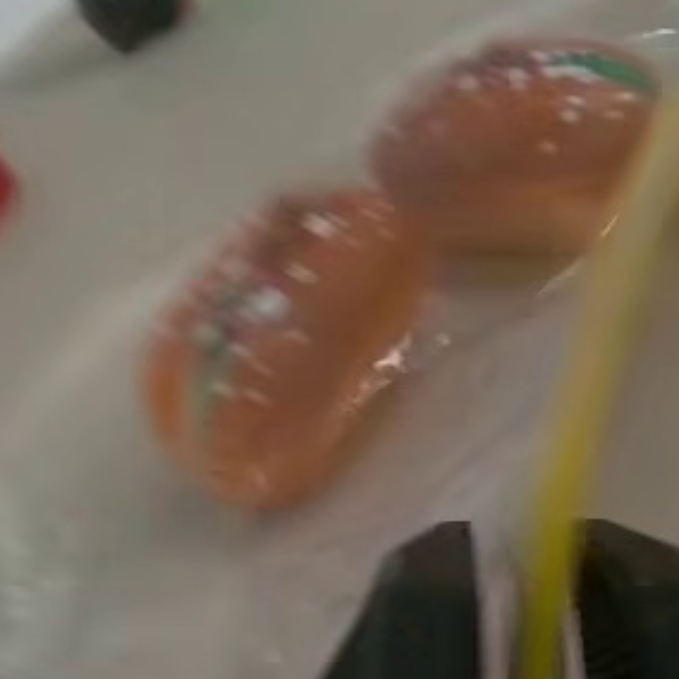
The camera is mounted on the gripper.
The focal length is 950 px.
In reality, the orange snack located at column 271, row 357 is 4.6 cm wide.
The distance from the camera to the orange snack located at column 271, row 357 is 18.9 cm.
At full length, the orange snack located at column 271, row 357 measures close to 7.2 cm.
